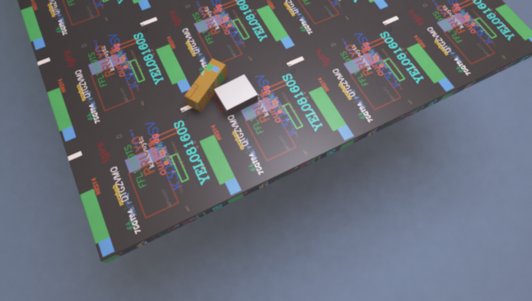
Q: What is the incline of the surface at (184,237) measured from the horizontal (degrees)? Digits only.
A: 0
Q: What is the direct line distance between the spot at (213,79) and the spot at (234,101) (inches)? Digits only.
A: 2.6
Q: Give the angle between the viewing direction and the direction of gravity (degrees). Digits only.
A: 22
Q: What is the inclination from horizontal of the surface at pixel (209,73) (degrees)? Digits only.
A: 0
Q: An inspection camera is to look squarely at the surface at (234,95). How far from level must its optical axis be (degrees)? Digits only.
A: 90
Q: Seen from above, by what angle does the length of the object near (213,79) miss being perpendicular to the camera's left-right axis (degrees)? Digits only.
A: 30
